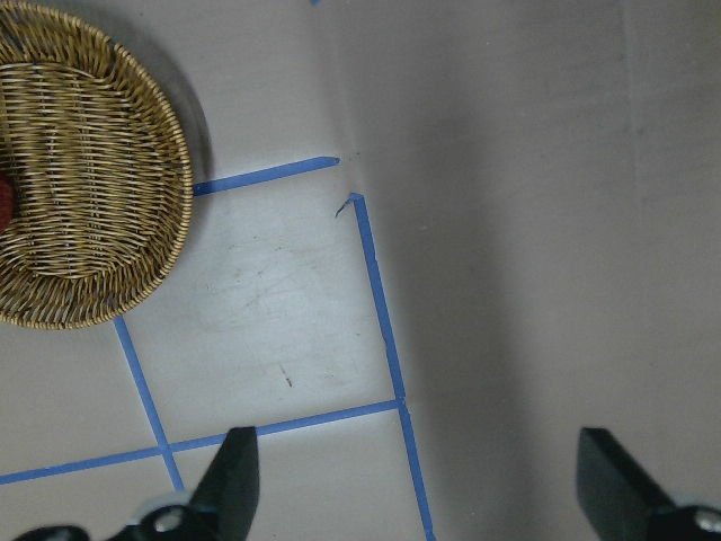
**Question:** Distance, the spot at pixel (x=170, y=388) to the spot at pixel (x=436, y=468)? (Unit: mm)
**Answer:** About 266mm, straight-line.

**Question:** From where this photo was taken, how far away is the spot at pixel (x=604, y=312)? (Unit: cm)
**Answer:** About 47.2cm from the camera.

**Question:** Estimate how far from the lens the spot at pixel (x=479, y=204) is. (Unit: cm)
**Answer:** Roughly 44.5cm.

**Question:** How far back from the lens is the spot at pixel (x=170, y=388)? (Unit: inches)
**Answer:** The spot at pixel (x=170, y=388) sits about 19.0in away.

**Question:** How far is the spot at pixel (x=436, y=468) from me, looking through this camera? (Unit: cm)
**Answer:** The camera is 51.1cm from the spot at pixel (x=436, y=468).

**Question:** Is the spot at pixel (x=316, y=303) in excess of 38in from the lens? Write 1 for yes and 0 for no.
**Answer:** 0

